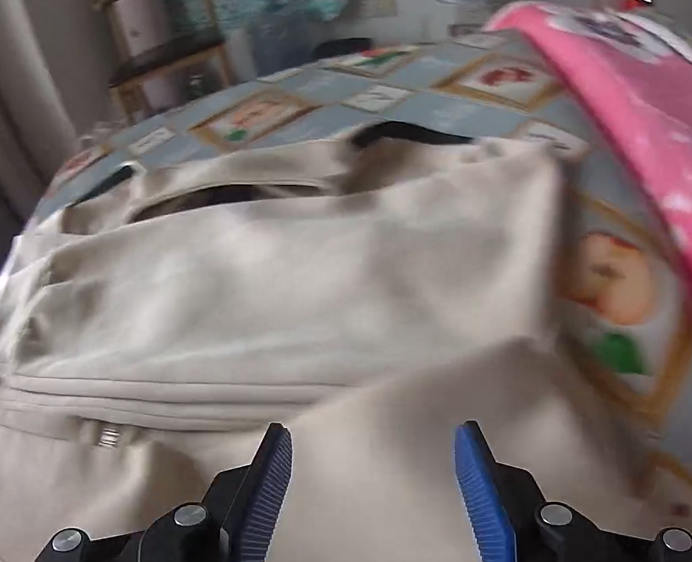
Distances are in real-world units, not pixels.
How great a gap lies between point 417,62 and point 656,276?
1.396 ft

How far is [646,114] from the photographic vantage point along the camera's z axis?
340mm

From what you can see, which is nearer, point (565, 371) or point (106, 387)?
point (565, 371)

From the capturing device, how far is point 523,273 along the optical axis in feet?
0.711

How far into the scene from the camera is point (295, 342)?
19.7 centimetres

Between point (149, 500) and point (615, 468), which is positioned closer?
point (615, 468)

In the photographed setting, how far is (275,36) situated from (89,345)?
166.9 cm

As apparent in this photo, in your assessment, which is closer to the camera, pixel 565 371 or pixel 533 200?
pixel 565 371

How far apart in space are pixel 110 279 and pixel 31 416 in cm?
11.8

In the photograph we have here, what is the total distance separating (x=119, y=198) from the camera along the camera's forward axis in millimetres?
348

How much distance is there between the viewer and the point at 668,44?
1.599 feet

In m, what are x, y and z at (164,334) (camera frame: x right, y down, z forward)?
(-0.104, 0.028, 0.224)

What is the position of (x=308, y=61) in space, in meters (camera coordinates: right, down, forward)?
(-0.170, -0.951, 1.646)

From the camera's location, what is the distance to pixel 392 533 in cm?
15.0

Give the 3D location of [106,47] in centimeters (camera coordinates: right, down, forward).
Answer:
(-109.3, -109.3, 147.9)

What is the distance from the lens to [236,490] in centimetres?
8.1

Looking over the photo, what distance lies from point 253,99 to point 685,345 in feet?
1.798

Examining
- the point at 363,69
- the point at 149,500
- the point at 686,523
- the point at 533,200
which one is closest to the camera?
the point at 686,523

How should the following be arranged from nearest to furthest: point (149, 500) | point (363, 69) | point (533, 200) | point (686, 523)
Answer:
point (686, 523) < point (149, 500) < point (533, 200) < point (363, 69)

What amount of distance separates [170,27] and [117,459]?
195.8cm

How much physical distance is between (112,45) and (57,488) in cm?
202.6

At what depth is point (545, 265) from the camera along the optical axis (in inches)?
8.55

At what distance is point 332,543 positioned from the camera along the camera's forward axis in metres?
0.153
